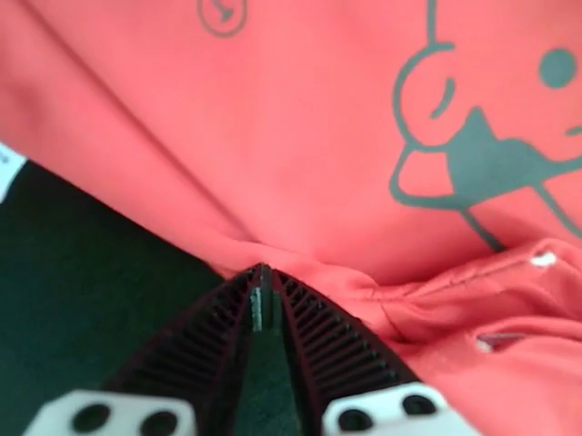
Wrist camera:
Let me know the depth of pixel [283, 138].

12.2 cm

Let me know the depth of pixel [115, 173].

13.1 cm

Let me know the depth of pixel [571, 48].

10.8 cm

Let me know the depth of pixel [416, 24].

10.7 cm

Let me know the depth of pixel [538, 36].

10.8 cm

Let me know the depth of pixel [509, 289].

12.9 cm

